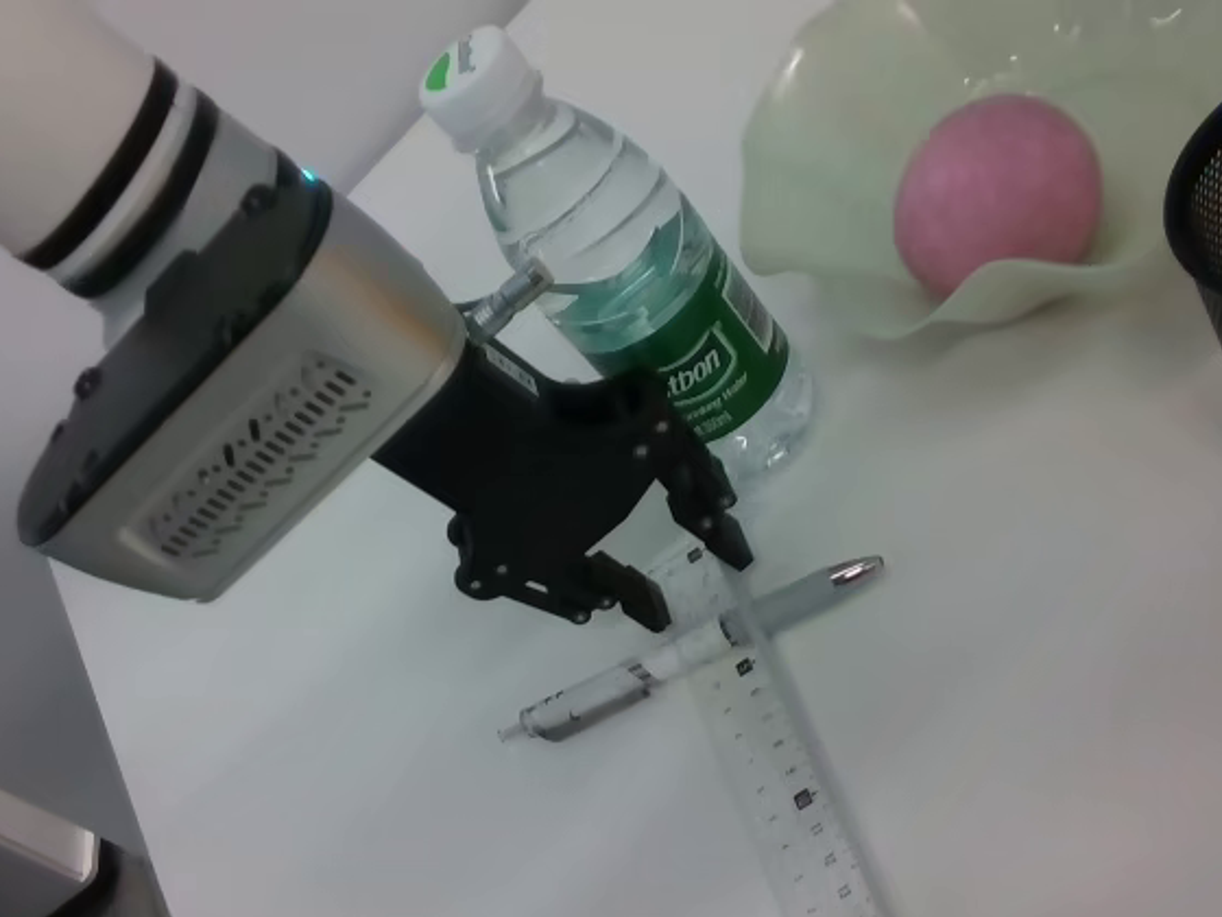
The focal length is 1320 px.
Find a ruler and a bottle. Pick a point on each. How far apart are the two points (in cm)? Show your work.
Ruler: at (747, 699), depth ≈ 42.2 cm
Bottle: at (647, 293), depth ≈ 41.7 cm
Gap across the image ≈ 13.3 cm
Depth gap = 42.2 - 41.7 = 0.5 cm
Straight-line distance = √(gap across the image² + depth gap²) = √(13.3² + 0.5²) = 13.3 cm
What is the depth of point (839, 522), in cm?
44.1
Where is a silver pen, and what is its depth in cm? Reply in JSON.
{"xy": [577, 708], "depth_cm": 45.2}
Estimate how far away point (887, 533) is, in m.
0.43
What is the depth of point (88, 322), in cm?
81.4
